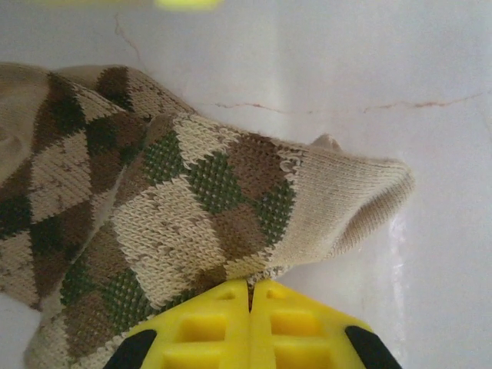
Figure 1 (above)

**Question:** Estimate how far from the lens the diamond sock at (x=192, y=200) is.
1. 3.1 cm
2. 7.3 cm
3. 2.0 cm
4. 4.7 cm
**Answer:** 2. 7.3 cm

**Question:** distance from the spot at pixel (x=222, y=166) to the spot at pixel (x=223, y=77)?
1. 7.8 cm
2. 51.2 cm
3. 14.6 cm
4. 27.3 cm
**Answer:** 1. 7.8 cm

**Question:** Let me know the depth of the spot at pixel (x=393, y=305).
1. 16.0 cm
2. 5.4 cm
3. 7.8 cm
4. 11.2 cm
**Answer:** 4. 11.2 cm

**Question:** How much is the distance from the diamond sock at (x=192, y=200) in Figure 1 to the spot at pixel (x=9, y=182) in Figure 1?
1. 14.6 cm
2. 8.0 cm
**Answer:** 2. 8.0 cm

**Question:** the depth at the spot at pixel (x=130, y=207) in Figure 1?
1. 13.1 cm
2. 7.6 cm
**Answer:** 2. 7.6 cm

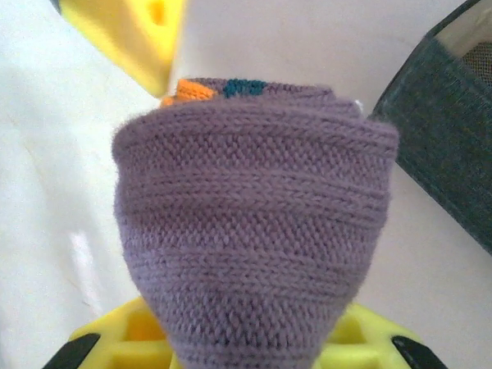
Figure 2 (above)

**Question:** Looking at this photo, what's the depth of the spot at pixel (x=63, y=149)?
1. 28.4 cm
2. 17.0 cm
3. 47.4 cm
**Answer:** 1. 28.4 cm

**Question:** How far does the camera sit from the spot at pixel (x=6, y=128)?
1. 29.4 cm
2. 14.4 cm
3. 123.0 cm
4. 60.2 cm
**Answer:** 1. 29.4 cm

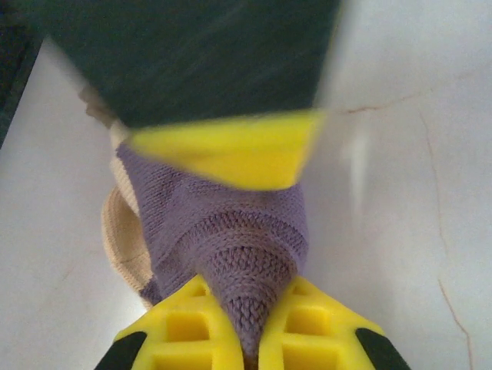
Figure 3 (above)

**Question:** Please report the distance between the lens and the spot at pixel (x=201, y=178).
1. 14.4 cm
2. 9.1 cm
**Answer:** 2. 9.1 cm

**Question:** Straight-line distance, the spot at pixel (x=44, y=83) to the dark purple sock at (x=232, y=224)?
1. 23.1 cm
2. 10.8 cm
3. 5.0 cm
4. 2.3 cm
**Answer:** 1. 23.1 cm

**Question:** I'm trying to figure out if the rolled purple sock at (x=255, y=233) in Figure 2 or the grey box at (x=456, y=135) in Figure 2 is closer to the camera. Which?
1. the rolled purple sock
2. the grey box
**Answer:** 1. the rolled purple sock

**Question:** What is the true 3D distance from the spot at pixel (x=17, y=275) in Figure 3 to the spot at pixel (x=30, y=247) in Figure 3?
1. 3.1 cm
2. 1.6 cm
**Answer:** 2. 1.6 cm

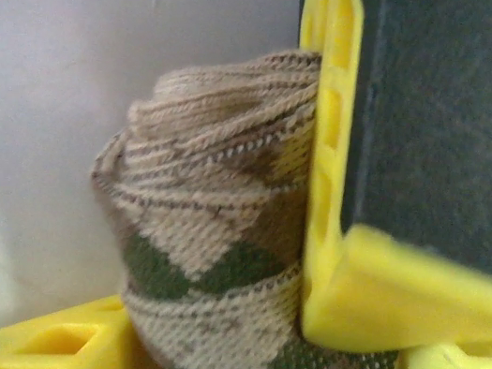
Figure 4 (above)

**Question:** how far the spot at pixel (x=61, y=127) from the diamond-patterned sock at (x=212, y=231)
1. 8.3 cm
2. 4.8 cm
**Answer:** 2. 4.8 cm

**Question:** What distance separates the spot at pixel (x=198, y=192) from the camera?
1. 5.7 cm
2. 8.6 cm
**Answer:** 1. 5.7 cm

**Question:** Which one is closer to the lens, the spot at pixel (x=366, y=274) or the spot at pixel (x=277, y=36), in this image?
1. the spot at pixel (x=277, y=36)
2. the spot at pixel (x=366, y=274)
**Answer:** 2. the spot at pixel (x=366, y=274)

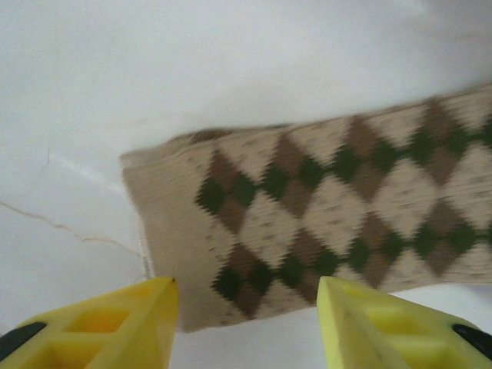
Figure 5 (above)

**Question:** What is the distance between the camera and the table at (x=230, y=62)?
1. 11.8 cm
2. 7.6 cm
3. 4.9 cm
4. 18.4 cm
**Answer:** 1. 11.8 cm

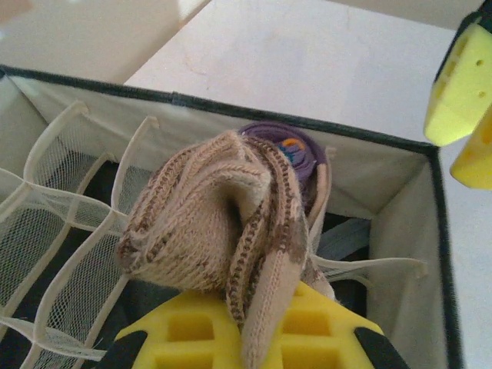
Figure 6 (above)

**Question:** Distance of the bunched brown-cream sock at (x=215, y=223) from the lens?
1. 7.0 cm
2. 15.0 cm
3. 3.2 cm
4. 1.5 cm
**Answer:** 1. 7.0 cm

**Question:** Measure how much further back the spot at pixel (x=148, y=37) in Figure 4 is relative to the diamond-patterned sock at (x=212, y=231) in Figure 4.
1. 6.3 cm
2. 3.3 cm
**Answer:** 2. 3.3 cm

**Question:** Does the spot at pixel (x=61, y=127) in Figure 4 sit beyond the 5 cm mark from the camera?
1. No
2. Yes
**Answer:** 2. Yes

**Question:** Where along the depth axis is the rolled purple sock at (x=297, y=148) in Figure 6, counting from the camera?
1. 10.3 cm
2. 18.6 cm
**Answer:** 2. 18.6 cm

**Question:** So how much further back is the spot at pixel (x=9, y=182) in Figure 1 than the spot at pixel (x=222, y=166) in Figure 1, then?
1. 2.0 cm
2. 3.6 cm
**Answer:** 2. 3.6 cm

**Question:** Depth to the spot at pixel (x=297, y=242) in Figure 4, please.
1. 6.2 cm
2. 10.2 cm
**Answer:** 1. 6.2 cm

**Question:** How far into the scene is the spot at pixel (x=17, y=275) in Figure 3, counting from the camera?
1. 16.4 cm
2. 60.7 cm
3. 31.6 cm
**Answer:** 1. 16.4 cm

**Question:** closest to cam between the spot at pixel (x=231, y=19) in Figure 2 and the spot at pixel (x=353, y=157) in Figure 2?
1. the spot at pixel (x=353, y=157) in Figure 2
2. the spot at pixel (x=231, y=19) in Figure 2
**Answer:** 1. the spot at pixel (x=353, y=157) in Figure 2

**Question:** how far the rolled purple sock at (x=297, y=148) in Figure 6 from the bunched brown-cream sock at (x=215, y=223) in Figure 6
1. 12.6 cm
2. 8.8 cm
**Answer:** 1. 12.6 cm

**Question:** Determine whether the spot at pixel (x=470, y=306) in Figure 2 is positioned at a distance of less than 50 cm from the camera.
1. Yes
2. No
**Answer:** 1. Yes

